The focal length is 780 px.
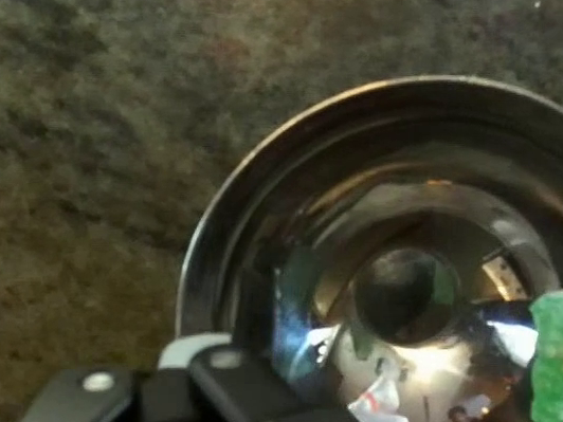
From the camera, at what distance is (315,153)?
0.19m

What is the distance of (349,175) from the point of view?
19.7 centimetres

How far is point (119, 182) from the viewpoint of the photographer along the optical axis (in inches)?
9.73

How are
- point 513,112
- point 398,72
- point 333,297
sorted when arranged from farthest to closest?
point 398,72 > point 333,297 > point 513,112

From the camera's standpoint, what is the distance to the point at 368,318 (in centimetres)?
21.3

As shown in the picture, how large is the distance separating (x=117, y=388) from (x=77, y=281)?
0.14m

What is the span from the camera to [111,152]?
247mm

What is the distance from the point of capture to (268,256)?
199mm

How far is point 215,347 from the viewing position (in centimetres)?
12.4

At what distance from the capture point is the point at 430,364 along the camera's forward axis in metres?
0.21

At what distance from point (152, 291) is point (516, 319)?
0.11 meters

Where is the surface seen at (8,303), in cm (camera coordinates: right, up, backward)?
(-8.9, -3.0, -25.2)

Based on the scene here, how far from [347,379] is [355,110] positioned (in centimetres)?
7.4

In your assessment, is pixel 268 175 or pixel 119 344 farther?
pixel 119 344

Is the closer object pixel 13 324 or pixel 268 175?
pixel 268 175

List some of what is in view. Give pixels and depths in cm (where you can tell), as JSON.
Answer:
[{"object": "silver bowl", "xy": [437, 126], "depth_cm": 18.8}, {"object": "green gummy candy", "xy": [561, 363]}]

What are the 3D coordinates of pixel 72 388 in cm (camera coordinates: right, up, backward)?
(-3.0, -2.6, -11.1)
